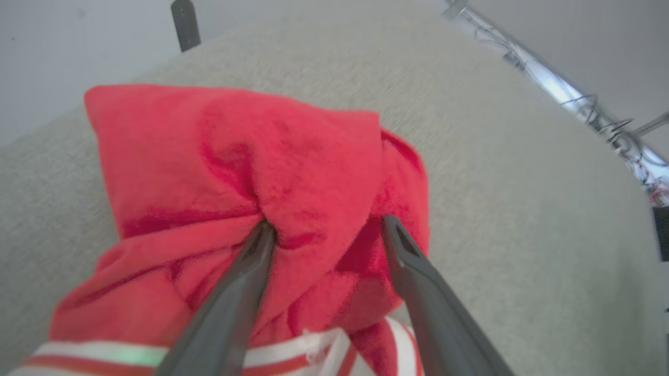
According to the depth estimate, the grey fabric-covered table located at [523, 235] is 17.6 cm from the camera.
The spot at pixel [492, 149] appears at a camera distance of 20.7 cm.
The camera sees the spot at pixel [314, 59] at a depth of 20.4 cm.
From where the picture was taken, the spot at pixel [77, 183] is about 12.3 cm away.
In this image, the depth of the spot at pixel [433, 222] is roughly 15.9 cm.
